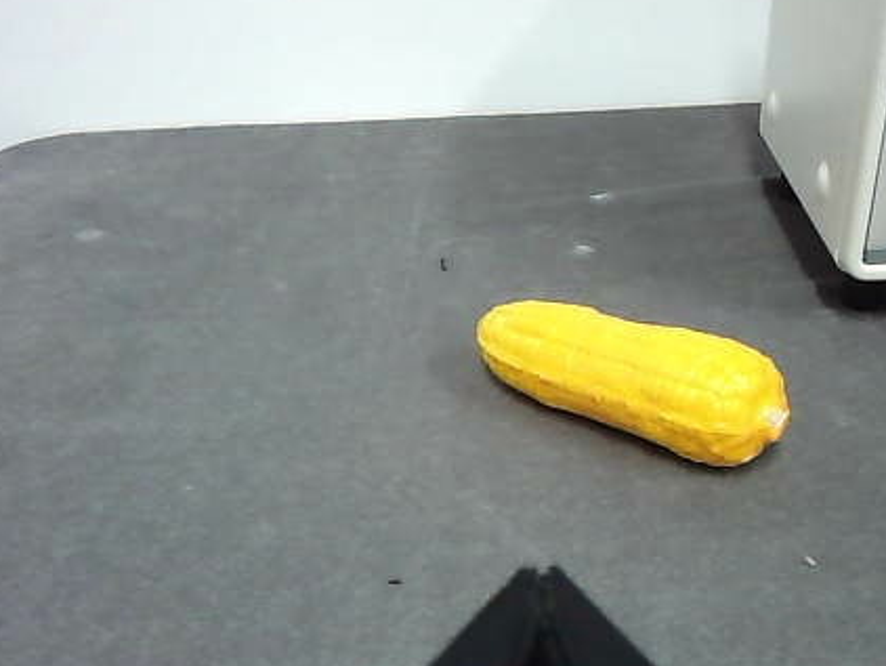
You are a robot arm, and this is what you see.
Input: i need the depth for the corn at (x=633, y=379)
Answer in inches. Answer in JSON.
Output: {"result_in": 14}
